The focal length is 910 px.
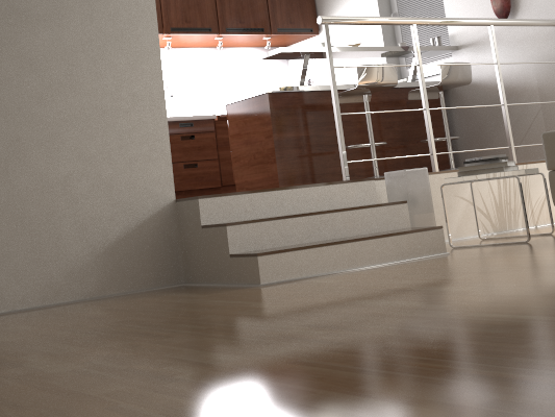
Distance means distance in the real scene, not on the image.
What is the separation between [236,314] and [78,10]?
85.2 inches

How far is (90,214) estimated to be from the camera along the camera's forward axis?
4.73 m

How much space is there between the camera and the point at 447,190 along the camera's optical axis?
616cm

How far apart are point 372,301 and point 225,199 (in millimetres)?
1741

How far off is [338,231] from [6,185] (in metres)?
1.75

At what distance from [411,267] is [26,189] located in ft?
6.30

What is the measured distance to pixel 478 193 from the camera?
6318 millimetres

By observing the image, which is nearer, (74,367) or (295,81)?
(74,367)

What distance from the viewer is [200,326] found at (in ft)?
10.3

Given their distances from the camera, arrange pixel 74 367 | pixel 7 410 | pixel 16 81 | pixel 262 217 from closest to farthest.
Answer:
pixel 7 410, pixel 74 367, pixel 16 81, pixel 262 217

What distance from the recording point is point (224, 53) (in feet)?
31.2

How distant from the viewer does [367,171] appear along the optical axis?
7.45m

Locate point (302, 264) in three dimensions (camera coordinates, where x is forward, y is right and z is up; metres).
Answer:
(4.54, 0.12, -0.26)

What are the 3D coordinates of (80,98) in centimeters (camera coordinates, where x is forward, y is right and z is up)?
(473, -103, 57)

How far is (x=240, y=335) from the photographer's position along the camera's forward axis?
2.84 metres

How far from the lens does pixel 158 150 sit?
497 centimetres

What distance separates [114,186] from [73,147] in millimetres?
301

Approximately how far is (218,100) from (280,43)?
3.12ft

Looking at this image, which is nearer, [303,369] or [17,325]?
[303,369]

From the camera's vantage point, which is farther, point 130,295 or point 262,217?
point 262,217

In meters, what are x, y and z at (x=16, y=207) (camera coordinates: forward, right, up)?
(4.51, -1.29, 0.00)

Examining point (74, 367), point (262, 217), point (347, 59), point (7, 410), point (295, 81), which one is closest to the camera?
point (7, 410)

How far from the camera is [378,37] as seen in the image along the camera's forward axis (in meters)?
8.71
